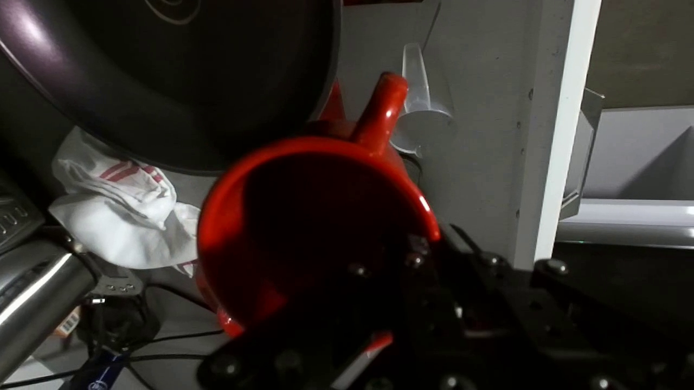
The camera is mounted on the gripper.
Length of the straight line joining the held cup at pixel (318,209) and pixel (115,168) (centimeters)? Just about 36.2 cm.
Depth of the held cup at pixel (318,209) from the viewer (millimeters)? Its depth is about 211 mm.
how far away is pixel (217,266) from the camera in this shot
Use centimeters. Its depth is about 16.4 cm.
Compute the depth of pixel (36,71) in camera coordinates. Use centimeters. 34.6 cm.
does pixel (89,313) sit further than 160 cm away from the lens no
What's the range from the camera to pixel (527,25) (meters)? I'd estimate 0.433 m.
